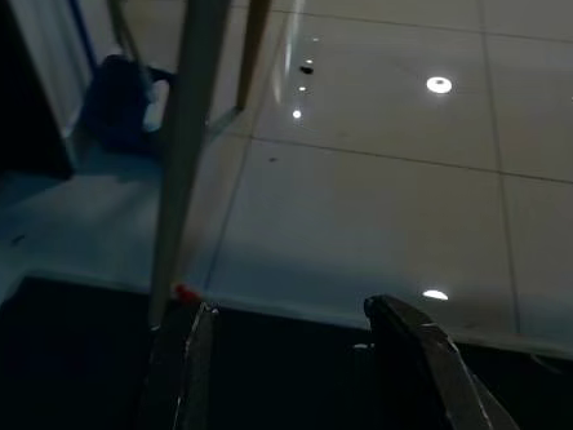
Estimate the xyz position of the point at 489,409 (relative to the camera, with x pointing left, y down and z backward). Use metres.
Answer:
(-0.029, 0.028, -0.075)

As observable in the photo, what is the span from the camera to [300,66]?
137.9 cm

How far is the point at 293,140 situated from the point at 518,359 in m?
0.644

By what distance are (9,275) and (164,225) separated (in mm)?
394

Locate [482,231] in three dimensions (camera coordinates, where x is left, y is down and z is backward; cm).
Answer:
(-39.3, 3.5, -108.7)

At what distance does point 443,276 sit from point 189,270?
48.6 cm

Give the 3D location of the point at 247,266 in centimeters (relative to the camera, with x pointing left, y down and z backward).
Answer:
(7.5, 9.9, -100.3)

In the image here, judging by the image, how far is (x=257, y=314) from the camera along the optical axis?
36.64 inches

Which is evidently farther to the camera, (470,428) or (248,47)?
(248,47)

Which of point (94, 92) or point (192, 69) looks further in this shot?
point (94, 92)

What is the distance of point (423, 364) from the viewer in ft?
0.262

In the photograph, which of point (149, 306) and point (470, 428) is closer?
point (470, 428)

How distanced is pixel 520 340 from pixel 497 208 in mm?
298

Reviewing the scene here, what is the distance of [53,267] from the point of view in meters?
0.961

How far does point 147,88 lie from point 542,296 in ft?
2.853

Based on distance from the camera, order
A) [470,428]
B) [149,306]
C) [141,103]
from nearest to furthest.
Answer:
[470,428], [149,306], [141,103]

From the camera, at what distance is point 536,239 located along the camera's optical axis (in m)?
1.080

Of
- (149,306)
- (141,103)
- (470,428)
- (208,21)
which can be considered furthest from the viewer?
(141,103)

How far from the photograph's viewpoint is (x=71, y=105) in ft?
3.617

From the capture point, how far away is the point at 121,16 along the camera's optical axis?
3.622ft

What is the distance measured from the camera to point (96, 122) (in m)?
1.144

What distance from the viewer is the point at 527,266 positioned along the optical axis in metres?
1.041

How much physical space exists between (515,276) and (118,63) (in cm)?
94.1
